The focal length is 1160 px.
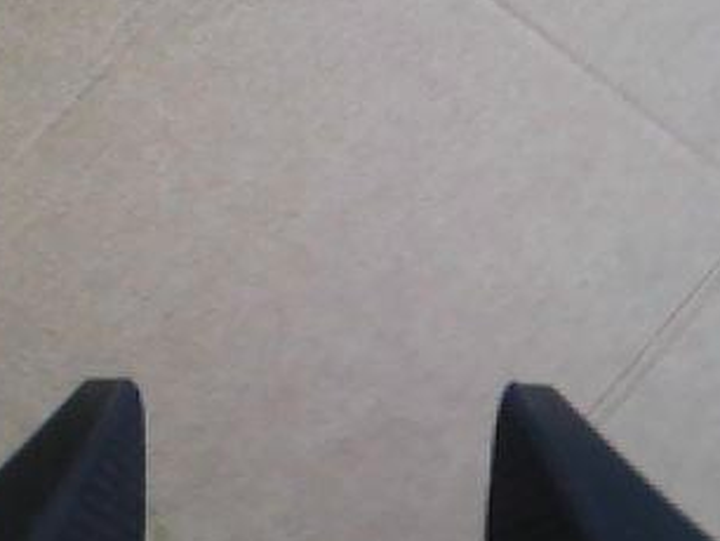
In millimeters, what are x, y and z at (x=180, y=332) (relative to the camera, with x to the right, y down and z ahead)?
(-40, 14, 261)

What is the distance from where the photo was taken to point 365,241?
0.863 feet

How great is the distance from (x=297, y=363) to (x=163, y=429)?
0.107ft

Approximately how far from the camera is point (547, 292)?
0.847ft

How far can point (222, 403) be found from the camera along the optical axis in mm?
258

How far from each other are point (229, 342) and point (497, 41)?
0.307 feet

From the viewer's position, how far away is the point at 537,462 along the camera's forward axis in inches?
4.08

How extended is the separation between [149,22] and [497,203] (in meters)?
0.095

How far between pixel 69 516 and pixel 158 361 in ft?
0.559

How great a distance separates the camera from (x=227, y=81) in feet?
0.895

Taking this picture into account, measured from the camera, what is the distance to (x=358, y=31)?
27.3 cm

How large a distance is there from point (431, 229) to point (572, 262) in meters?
0.032

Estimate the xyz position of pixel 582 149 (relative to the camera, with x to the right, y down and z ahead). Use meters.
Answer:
(0.050, -0.027, 0.264)

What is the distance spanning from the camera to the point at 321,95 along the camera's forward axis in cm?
27.1

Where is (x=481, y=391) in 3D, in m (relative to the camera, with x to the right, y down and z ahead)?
(0.026, 0.026, 0.255)

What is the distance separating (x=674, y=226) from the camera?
0.850 ft

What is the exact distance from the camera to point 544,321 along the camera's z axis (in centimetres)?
25.7

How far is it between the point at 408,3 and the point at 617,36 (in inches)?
1.94
